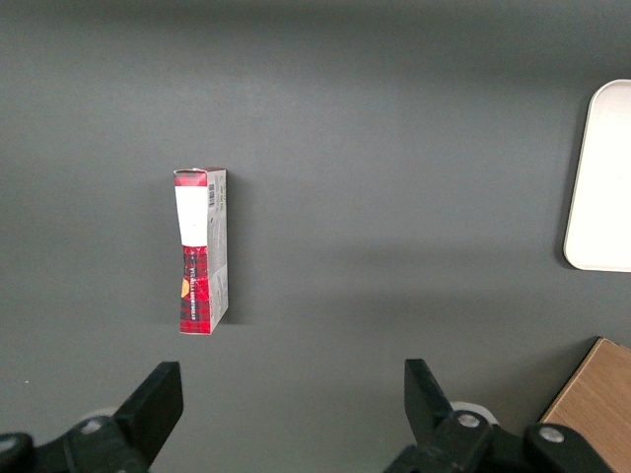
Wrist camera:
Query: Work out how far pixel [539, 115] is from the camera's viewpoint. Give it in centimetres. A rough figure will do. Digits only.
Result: 50
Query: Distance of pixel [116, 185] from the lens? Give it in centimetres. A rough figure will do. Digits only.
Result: 51
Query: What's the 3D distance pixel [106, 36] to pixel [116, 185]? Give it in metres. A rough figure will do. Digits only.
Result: 0.19
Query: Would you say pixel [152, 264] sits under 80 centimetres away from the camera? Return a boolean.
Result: True
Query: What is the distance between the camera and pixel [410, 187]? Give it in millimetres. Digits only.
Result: 521
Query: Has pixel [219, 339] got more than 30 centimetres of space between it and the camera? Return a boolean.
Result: True
